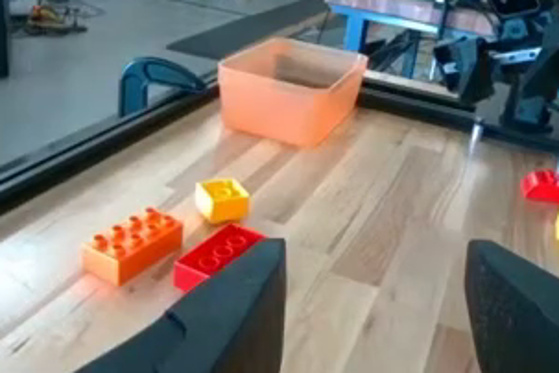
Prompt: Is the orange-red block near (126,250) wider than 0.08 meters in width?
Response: No.

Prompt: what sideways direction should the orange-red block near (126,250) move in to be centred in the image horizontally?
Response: Right.

